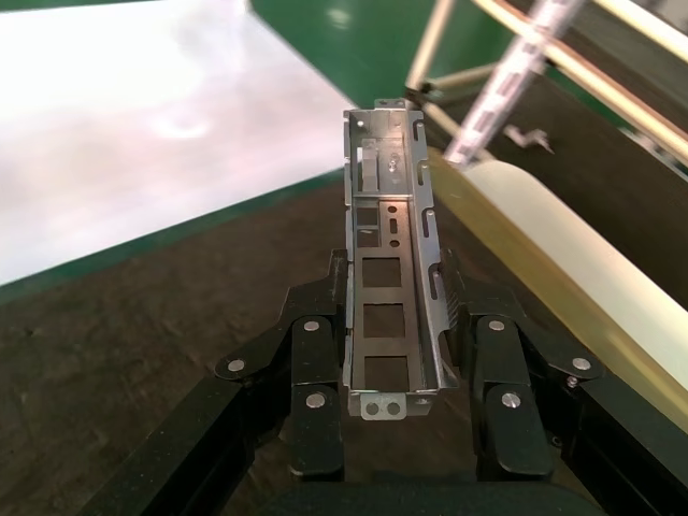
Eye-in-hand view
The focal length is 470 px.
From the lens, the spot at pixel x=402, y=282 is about 17 cm away.
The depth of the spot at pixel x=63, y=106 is 36 cm.
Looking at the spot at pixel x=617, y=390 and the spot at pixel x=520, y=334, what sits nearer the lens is the spot at pixel x=617, y=390.
